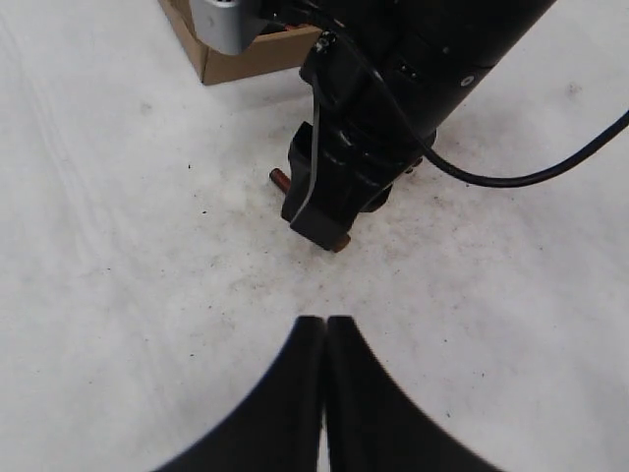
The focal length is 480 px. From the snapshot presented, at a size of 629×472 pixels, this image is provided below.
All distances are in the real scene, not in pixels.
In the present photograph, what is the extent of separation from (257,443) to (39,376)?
0.236 metres

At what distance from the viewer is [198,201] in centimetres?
32.2

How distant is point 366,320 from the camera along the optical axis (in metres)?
0.314

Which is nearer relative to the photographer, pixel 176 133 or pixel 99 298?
pixel 99 298

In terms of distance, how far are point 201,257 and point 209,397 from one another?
0.083 metres

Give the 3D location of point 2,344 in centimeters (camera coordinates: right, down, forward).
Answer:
(-16.3, 6.7, 25.5)

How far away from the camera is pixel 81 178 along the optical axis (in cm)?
30.7

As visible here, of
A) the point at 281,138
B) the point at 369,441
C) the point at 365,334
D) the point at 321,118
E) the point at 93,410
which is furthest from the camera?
the point at 281,138

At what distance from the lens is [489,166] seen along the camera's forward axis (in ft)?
1.332

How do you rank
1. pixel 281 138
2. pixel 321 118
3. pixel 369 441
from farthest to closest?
1. pixel 281 138
2. pixel 321 118
3. pixel 369 441

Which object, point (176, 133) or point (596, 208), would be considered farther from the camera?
point (596, 208)

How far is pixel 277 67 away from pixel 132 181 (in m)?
0.149

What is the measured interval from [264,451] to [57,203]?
0.279 m

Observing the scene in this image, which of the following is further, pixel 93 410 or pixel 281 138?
pixel 281 138

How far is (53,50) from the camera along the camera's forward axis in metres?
0.345

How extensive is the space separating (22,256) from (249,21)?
189mm

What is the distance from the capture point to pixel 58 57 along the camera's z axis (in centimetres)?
34.3

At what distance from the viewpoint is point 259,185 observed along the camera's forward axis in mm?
340

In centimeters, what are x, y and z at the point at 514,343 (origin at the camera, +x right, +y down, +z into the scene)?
(13.7, 8.8, 33.6)

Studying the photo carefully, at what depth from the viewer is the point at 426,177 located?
0.383 meters

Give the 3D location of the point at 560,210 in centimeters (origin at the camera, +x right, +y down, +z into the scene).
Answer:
(20.2, -0.3, 40.4)

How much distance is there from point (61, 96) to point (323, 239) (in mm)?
217

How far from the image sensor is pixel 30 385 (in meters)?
0.250
